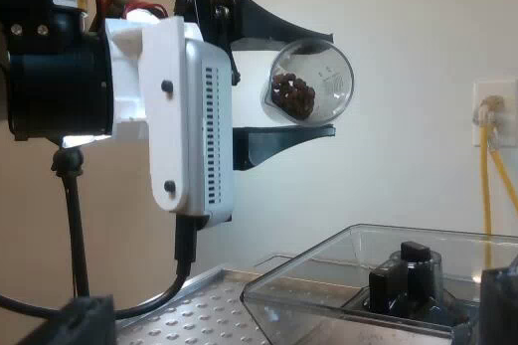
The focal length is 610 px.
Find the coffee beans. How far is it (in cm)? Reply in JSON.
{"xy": [293, 95], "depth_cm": 37.6}
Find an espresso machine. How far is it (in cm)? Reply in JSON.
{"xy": [192, 333], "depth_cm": 44.7}
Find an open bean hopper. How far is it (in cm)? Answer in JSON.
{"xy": [341, 338], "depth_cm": 33.7}
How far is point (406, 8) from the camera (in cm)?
119.8
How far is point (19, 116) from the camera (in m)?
0.314
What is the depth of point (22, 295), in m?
1.982
